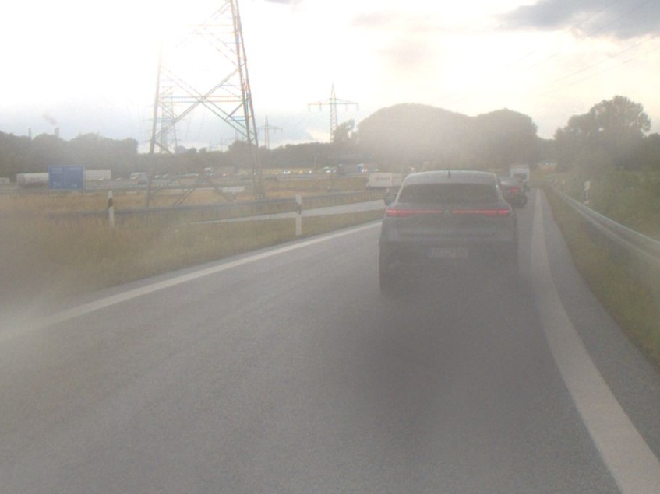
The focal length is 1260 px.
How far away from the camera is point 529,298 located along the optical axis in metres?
14.8

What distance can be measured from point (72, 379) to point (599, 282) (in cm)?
985

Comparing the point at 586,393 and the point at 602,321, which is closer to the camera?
the point at 586,393

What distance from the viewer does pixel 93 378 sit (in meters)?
9.22

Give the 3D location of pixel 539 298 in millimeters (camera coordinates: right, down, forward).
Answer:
(2447, 569, 14716)

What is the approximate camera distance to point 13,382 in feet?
29.7

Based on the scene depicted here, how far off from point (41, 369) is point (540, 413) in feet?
12.4

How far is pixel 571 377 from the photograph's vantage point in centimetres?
928

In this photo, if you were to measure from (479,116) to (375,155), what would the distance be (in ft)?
4.28

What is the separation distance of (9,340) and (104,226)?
59.9ft

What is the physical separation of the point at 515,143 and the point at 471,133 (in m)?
0.53

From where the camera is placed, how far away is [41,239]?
2633 cm

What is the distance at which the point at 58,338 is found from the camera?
1141cm

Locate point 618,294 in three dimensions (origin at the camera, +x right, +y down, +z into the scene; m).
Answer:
(3.35, 0.52, 14.65)

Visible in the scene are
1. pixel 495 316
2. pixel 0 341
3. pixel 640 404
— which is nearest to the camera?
pixel 640 404

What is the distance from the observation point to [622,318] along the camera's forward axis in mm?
13583

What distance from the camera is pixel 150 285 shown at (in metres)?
16.8

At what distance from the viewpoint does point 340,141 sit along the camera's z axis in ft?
48.6

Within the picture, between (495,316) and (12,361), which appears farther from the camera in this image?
(495,316)

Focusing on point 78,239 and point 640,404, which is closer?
point 640,404

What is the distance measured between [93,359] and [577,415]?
4.00 meters

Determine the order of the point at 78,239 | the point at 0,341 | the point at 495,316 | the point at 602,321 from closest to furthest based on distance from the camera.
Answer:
the point at 0,341 < the point at 602,321 < the point at 495,316 < the point at 78,239

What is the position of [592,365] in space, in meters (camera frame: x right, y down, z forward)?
(2.08, 0.89, 10.04)
